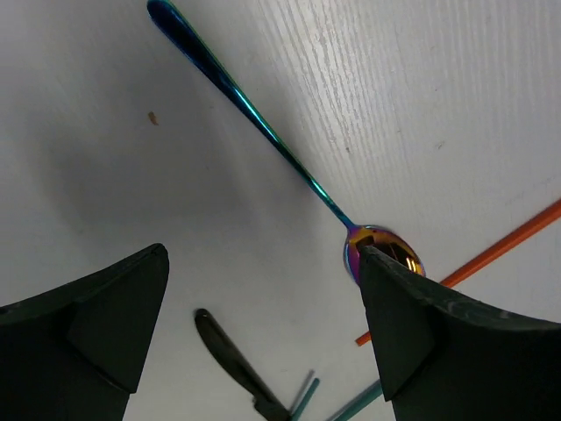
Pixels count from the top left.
So is the teal chopstick near (314, 385) left of the fingers, or right of them?
Easy: right.
How far away does the teal chopstick near (314, 385) sit from the point where this was shot?
Its depth is about 26.9 centimetres.
Tell the distance of the fingers tips to the dark serrated knife near (215, 338).
Roughly 11.6 centimetres.
